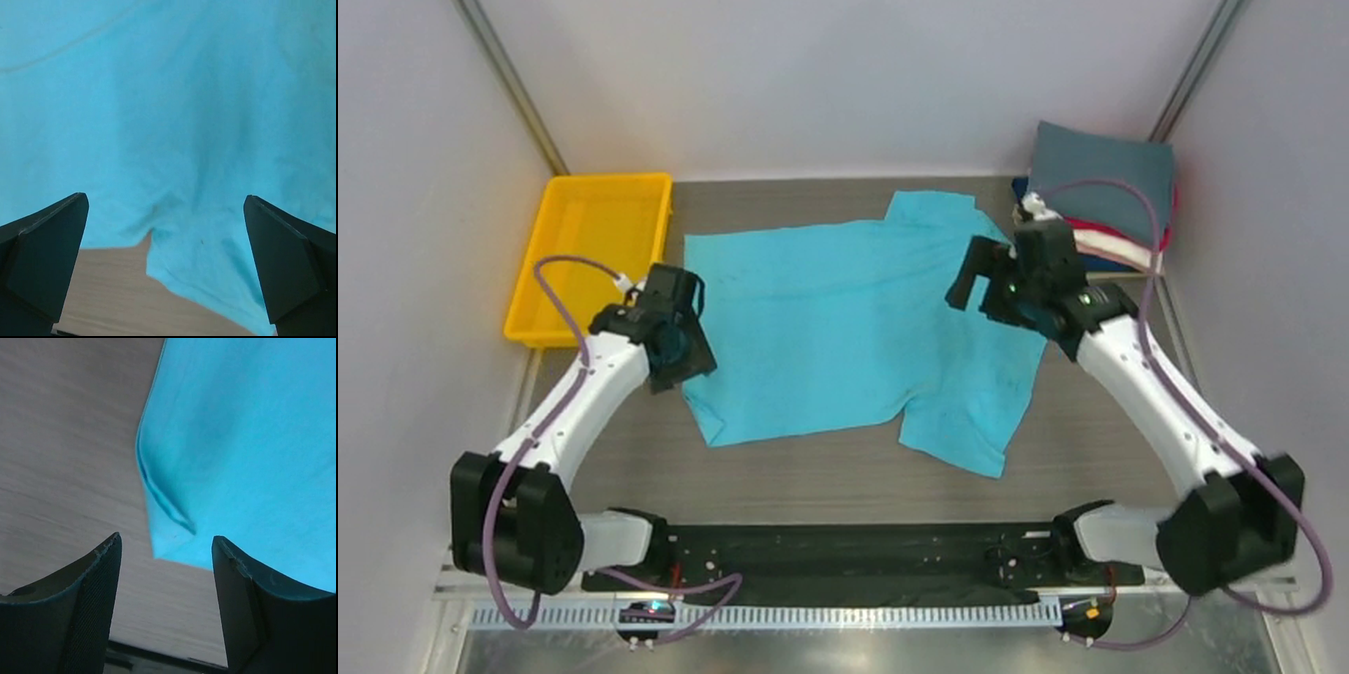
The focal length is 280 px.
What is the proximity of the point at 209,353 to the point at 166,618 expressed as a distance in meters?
0.252

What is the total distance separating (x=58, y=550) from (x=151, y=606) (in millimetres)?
110

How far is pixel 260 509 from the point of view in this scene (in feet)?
0.788

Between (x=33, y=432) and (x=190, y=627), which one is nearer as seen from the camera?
(x=33, y=432)

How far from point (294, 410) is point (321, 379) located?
27 millimetres

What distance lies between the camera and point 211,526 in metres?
0.247

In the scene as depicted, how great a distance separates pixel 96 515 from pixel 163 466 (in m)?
0.073

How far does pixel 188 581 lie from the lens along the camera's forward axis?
273 mm

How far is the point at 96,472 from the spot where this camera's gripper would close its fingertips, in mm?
106

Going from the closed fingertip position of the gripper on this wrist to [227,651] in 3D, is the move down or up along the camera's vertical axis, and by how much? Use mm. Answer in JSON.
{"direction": "down", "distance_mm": 41}

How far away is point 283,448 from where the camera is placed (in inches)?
8.59

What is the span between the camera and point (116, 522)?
0.244m

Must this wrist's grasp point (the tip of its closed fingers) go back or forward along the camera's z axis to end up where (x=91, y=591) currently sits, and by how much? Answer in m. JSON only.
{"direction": "back", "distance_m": 0.057}

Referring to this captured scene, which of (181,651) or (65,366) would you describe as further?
(181,651)

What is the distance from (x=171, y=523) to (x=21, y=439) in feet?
0.451

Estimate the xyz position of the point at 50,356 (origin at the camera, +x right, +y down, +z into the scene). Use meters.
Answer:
(-0.081, -0.103, 0.190)

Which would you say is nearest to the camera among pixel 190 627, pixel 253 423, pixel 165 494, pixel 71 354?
pixel 71 354

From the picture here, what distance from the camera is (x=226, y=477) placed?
22.8 cm

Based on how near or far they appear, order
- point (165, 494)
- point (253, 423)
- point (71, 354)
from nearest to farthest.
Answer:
point (71, 354) → point (253, 423) → point (165, 494)

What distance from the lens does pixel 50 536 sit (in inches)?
9.79

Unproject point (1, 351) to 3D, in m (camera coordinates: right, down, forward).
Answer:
(-0.113, -0.105, 0.188)

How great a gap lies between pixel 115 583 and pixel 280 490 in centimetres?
16.6

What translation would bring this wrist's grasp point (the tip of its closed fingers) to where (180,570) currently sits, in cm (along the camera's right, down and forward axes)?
(1.1, 4.4, 11.8)

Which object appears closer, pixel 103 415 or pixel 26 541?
pixel 103 415

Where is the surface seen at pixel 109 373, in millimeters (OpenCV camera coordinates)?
(-42, -94, 194)

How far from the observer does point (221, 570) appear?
0.122 metres

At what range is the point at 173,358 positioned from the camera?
191 millimetres
